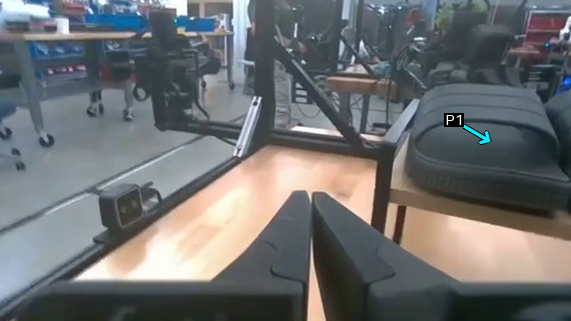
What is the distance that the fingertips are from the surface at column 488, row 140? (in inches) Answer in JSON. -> {"estimate_in": 7.2}
